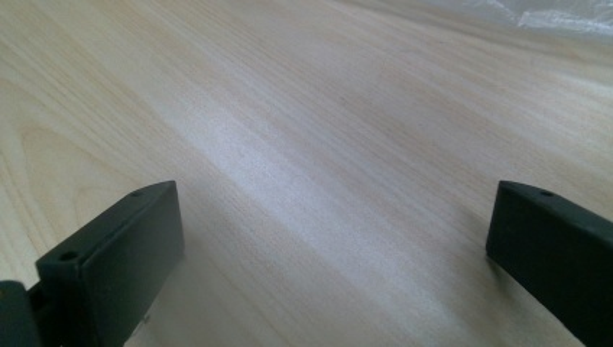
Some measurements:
How far from the camera would you say the spot at pixel (295,99) is, in mm?
123
How far from the camera would you say the spot at pixel (606,172) is, in mm?
108
How far from the camera would you say the spot at pixel (485,142) is, in mm?
114
